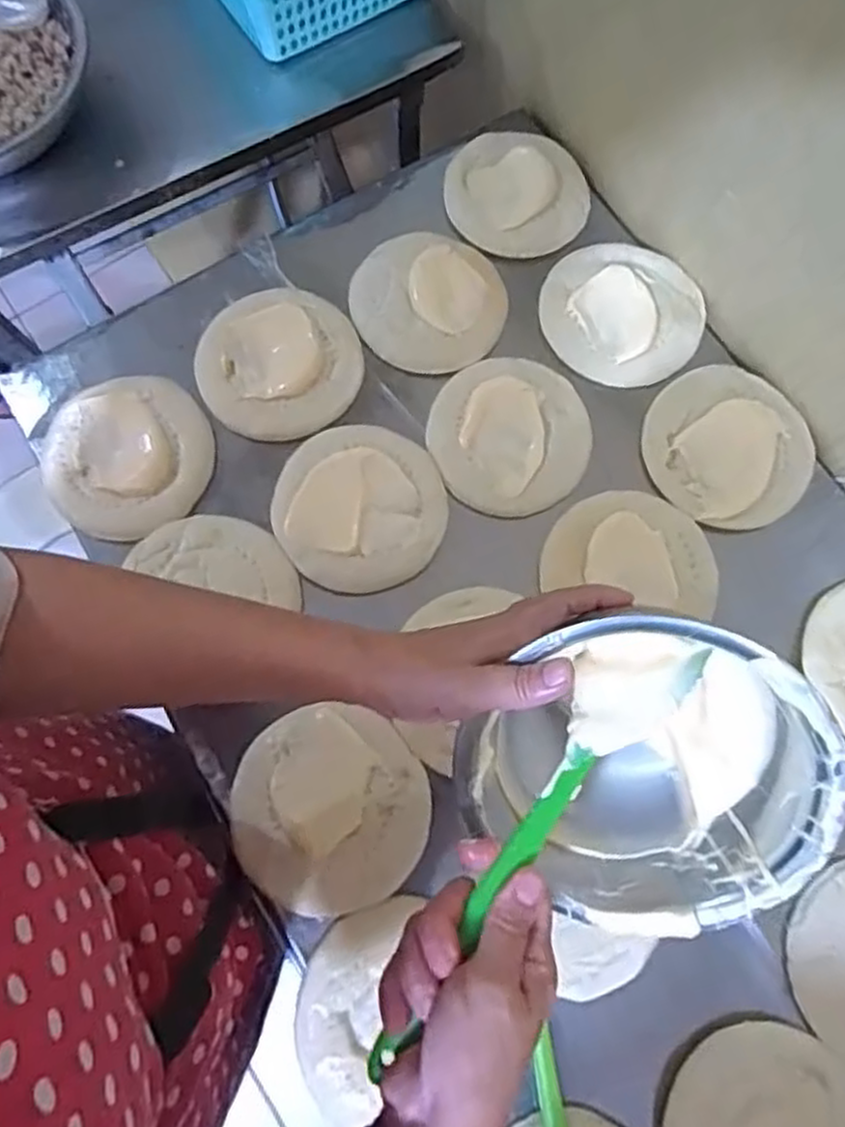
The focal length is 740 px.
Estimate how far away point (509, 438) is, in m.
0.653
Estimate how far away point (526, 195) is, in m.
0.730
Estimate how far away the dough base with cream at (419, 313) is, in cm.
69.5
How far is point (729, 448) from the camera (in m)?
0.664
